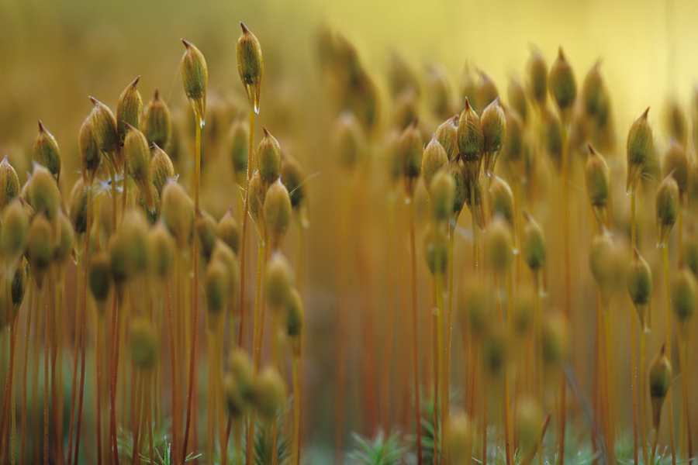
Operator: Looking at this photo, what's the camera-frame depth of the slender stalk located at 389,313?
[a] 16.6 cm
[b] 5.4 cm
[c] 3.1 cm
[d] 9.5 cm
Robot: d
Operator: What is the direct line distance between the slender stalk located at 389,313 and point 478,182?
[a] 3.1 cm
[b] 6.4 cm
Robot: a
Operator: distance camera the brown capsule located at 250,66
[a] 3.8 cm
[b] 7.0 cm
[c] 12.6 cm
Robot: b
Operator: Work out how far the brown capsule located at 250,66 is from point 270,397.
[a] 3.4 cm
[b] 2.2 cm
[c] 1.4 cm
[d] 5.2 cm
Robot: a
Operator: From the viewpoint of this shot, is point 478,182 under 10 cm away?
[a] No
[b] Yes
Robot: b
